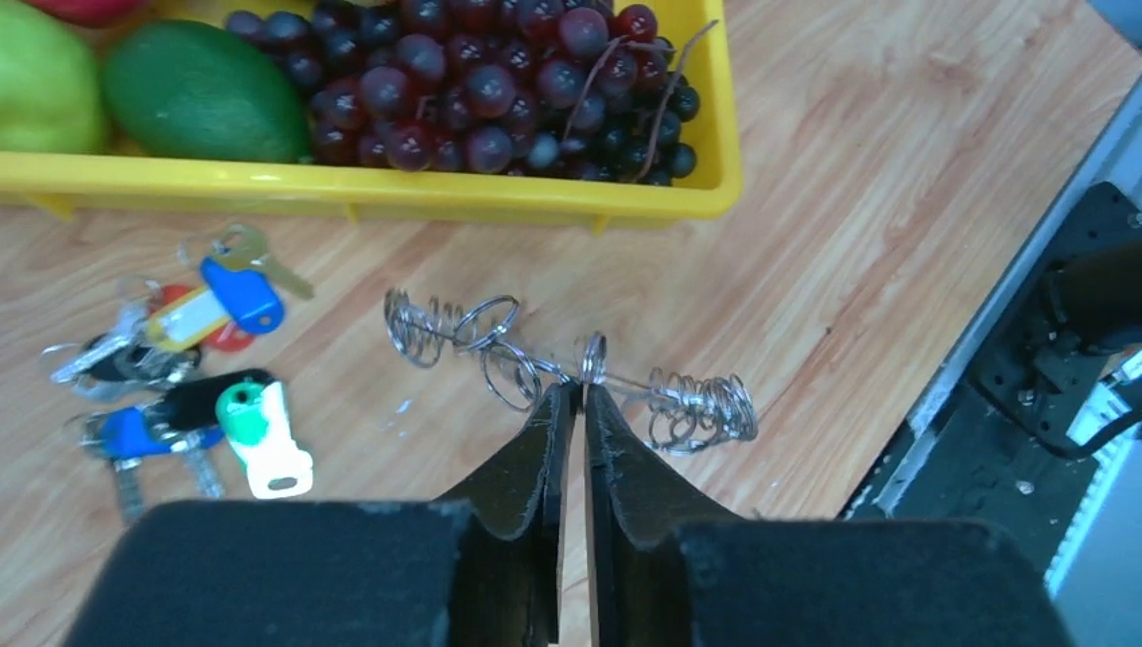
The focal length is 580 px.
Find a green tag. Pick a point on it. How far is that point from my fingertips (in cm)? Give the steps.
Where the fingertips would meet: pixel (576, 397), depth ≈ 14.9 cm
Green tag: pixel (244, 423), depth ≈ 26.0 cm
Ahead = object depth - fingertip depth = 26.0 - 14.9 = 11.1 cm
Right of the fingertips ≈ -15.0 cm
Down from the fingertips ≈ 2.5 cm
Distance = sqrt(ahead^2 + right^2 + down^2) = sqrt(11.1^2 + (-15.0)^2 + 2.5^2) = 18.8 cm
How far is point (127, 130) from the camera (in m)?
0.24
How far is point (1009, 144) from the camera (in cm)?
41.0
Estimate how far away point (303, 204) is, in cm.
27.8
